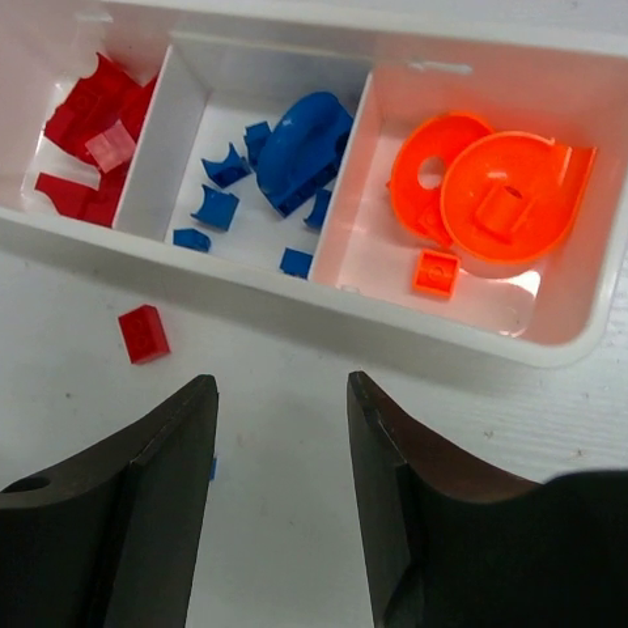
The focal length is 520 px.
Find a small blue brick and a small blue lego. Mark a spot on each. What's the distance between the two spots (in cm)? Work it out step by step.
Small blue brick: at (185, 236), depth ≈ 22.4 cm
Small blue lego: at (216, 212), depth ≈ 23.0 cm
Difference across the image ≈ 1.7 cm
Depth difference = 23.0 − 22.4 = 0.6 cm
Straight-line distance = √(difference across the image² + depth difference²) = √(1.7² + 0.6²) = 1.8 cm
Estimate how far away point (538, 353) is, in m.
0.14
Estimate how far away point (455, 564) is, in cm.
5.3
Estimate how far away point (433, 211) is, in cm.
19.8
